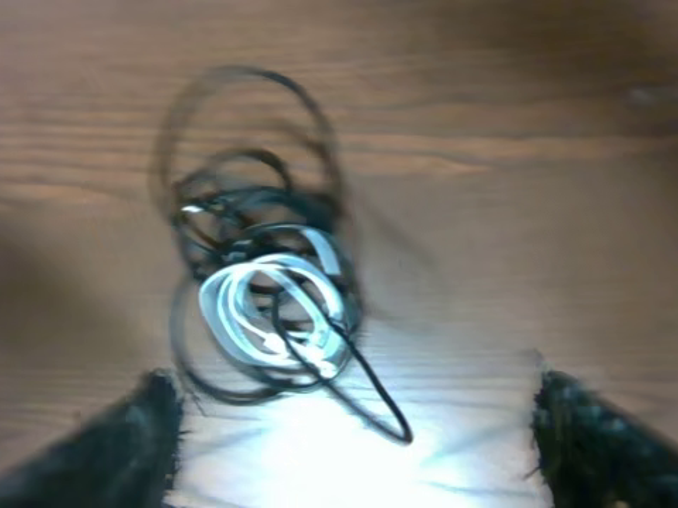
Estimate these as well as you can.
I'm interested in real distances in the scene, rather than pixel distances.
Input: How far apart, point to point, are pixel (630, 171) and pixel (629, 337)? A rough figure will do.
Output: approximately 12 centimeters
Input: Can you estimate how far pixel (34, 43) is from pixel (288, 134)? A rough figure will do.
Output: approximately 22 centimeters
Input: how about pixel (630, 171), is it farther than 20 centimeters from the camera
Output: yes
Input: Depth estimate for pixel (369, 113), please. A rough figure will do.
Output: approximately 34 centimeters
